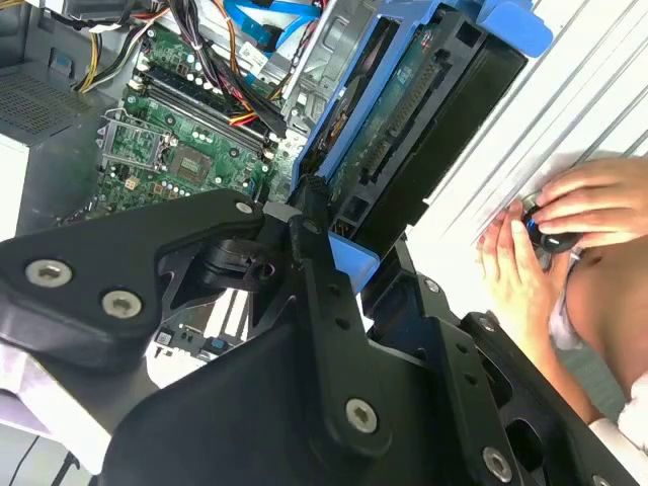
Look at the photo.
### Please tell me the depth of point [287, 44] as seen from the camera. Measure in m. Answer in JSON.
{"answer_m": 0.399}

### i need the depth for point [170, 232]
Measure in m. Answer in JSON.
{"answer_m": 0.086}

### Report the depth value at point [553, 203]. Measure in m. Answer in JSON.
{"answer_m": 0.447}

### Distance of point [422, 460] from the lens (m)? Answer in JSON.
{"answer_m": 0.068}

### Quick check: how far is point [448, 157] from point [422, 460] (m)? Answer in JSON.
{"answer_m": 0.077}

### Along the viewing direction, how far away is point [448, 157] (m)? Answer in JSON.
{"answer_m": 0.112}

